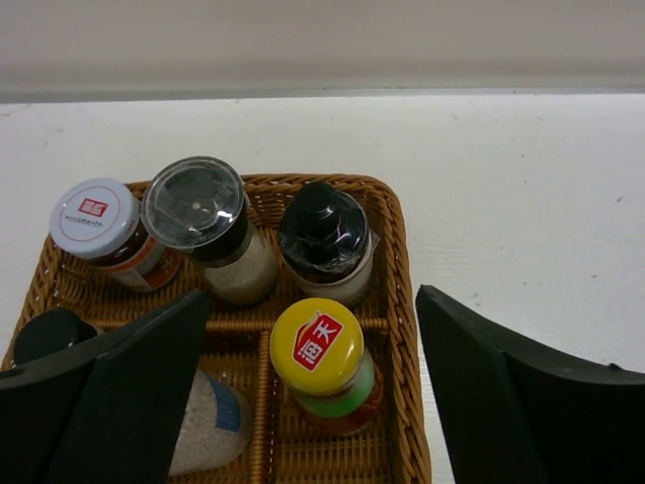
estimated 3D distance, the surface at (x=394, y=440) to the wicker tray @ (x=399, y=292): 9.8 cm.
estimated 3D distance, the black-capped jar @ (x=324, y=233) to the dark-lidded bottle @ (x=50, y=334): 17.4 cm.
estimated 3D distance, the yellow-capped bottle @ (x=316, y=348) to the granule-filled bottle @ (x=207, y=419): 11.1 cm.
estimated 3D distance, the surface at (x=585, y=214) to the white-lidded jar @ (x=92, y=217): 42.3 cm.
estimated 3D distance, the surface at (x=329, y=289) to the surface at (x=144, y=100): 37.0 cm.
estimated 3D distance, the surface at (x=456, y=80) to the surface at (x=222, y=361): 40.4 cm.
